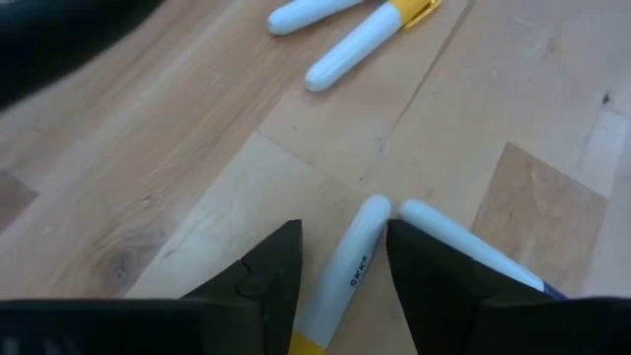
After a left-right flip of the picture, where would the yellow-capped marker at pixel (347, 268) sit relative to the purple marker at pixel (463, 245): right or left?
Answer: Right.
If the hand sits mid-frame, which side of it, left or right, has more room to spare because of the purple marker at pixel (463, 245)?
Answer: Left.
